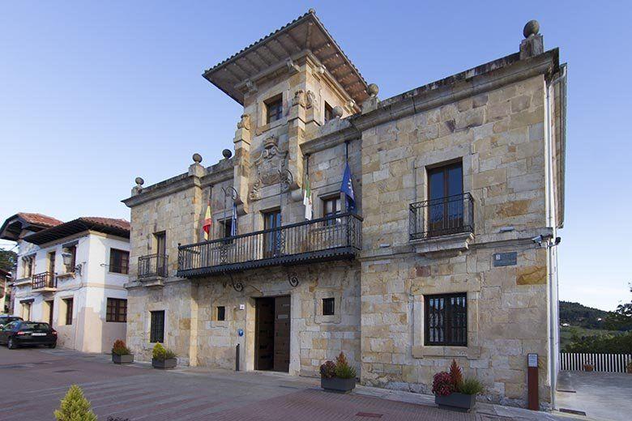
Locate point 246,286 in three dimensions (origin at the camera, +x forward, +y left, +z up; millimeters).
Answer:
(14680, 2184, -2388)

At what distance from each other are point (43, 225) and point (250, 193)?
18.4 metres

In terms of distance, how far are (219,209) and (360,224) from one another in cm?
622

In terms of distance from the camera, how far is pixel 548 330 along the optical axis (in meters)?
8.88

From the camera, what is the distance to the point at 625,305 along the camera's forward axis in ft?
83.0

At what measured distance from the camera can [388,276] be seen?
11.1 metres

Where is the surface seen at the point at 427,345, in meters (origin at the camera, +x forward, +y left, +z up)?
(10.29, -2.46, -2.98)

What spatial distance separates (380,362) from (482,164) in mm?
5046

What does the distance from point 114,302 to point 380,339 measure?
1703 cm

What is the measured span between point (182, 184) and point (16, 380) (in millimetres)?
8165

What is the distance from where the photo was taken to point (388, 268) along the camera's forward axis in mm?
11125

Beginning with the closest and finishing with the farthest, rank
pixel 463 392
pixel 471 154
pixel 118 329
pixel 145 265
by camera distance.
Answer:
pixel 463 392, pixel 471 154, pixel 145 265, pixel 118 329

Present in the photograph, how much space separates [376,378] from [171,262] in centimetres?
954

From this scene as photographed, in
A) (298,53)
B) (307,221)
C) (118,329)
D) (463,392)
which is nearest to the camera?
(463,392)

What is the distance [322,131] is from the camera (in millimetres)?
13844

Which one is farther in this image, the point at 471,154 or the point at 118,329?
the point at 118,329

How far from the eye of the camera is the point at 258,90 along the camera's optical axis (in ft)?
52.5

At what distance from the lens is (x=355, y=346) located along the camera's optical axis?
11773mm

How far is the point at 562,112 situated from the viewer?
11.7 metres

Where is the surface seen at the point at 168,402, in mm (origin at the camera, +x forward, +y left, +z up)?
(9031, 2868, -3732)

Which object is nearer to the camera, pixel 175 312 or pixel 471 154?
pixel 471 154

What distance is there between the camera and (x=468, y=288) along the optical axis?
9883 millimetres

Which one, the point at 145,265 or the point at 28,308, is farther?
the point at 28,308
